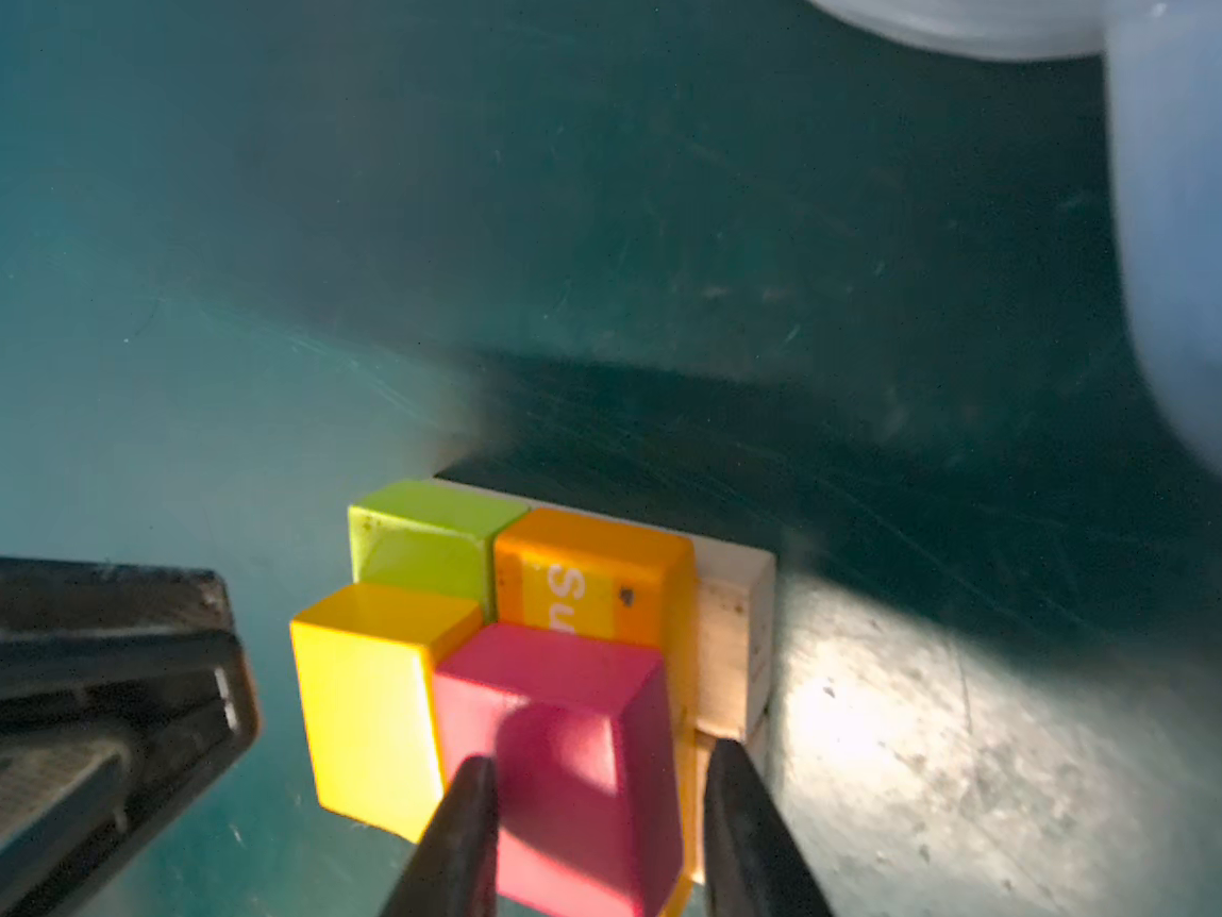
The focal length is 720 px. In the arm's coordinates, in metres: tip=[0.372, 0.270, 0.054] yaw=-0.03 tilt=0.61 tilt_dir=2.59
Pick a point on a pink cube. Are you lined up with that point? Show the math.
Pink cube: at (549, 744)
Spot straight below the gripper: (573, 788)
Offset right in the picture ≈ -0.001 m
Offset up in the picture ≈ 0.008 m
Picture right, in the arm's axes = (cos(yaw), sin(yaw)) = (cos(-0.03), sin(-0.03)) = (1.000, -0.030)
Picture up, in the arm's axes = (-sin(yaw), cos(yaw)) = (0.030, 1.000)
Move = offset right · picture right + offset up · picture up = -0.001 · (1.000, -0.030) + 0.008 · (0.030, 1.000) = (-0.001, 0.008) m
New position = tip + move = (0.372, 0.270) + (-0.001, 0.008) = (0.371, 0.278) m
Length of the move = √((-0.001)² + 0.008²) = 0.008 m
Lined up (within 0.02 m)? 0.008 < 0.02, so yes
